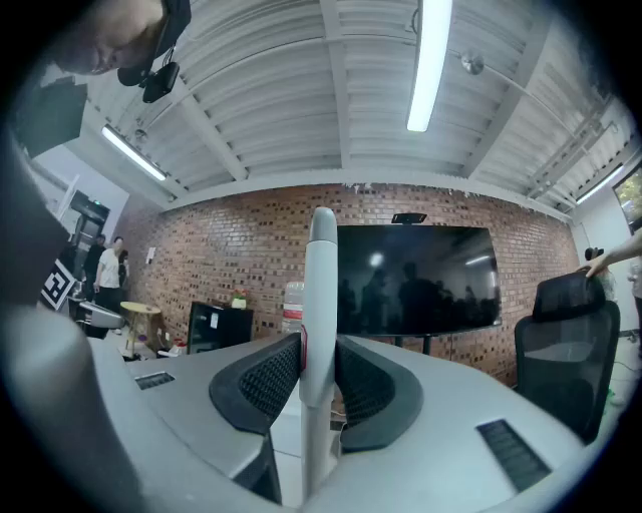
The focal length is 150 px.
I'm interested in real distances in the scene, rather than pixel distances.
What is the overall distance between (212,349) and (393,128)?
275.1 cm

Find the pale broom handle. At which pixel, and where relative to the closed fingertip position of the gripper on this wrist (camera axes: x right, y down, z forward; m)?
(322, 292), offset (0.008, -0.029, -0.011)

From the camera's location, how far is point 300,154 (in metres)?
1.813

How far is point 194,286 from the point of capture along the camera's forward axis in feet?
5.103

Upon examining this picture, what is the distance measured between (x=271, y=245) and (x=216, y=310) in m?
0.816

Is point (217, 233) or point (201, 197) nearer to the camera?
point (217, 233)

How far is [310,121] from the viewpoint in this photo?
1371 mm

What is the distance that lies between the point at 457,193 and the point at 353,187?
1.354 m

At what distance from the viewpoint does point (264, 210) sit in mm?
1719

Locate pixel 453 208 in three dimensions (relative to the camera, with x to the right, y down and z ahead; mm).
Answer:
(1538, -535, 1396)

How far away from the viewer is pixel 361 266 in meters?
0.955

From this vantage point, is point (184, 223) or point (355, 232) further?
point (184, 223)

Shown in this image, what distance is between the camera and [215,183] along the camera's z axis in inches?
84.34

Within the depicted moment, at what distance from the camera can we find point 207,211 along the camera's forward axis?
6.255 feet

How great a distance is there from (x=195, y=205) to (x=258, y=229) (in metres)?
1.514

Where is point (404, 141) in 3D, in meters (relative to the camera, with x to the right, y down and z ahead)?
(1.027, -1.397, 1.479)

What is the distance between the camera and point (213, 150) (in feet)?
4.866

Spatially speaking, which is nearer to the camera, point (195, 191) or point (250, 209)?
point (250, 209)
